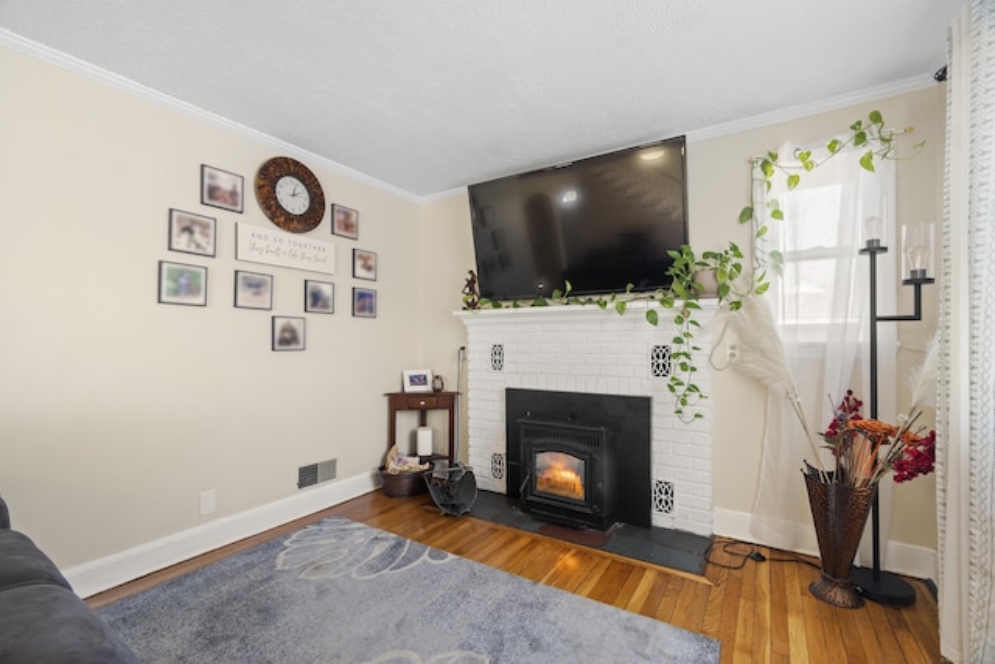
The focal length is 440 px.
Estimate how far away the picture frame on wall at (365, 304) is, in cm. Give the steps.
Edge pixels: (364, 287), (364, 318)
Real span ≈ 22.3 cm
Span in the image = 318 − 287 = 31 px
Distance from the camera = focal length × real span / span in the image = 440 × 22.3 / 31 = 316.5 cm
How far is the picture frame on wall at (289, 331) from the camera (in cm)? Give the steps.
Edge pixels: (288, 316), (288, 351)
Real span ≈ 22.1 cm
Span in the image = 351 − 316 = 35 px
Distance from the camera = focal length × real span / span in the image = 440 × 22.1 / 35 = 277.8 cm
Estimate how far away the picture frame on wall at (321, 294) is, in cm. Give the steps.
Edge pixels: (319, 280), (319, 314)
Real span ≈ 22.4 cm
Span in the image = 314 − 280 = 34 px
Distance from the camera = focal length × real span / span in the image = 440 × 22.4 / 34 = 289.9 cm
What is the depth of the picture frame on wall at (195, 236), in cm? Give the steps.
Edge pixels: (169, 209), (215, 256)
Real span ≈ 34.5 cm
Span in the image = √((215 − 169)² + (256 − 209)²) = 66 px
Distance from the camera = focal length × real span / span in the image = 440 × 34.5 / 66 = 230.0 cm
